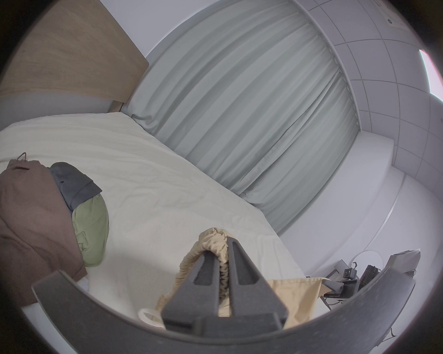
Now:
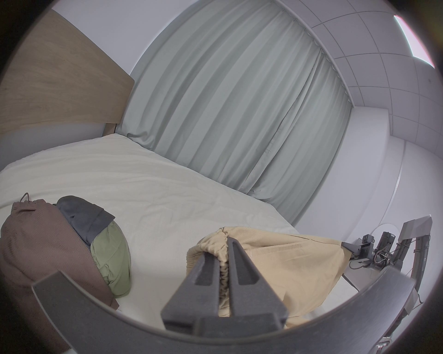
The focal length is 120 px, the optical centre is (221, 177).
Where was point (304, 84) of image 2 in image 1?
[316, 98]
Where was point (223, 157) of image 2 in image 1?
[222, 155]
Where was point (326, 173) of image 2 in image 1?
[321, 190]
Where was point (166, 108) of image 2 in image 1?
[174, 97]
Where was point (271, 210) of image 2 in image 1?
[259, 216]
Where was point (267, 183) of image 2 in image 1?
[261, 188]
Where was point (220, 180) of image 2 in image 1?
[215, 176]
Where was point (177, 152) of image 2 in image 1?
[177, 141]
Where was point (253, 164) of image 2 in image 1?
[250, 167]
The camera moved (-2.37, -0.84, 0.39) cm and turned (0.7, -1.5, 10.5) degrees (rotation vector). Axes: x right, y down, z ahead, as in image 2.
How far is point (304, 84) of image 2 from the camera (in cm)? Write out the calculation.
Match in image 1: (316, 98)
Lens distortion: too large to triangulate
Depth by eye: about 104.3 cm
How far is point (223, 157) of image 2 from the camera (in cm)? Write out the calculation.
Match in image 1: (222, 155)
Lens distortion: small
Corrected for the turn = (222, 155) rotated by (-0.7, 1.5, -10.5) degrees = (221, 156)
Disparity in x = 221 - 223 = -2 px, too small to triangulate
Depth by eye: about 118.8 cm
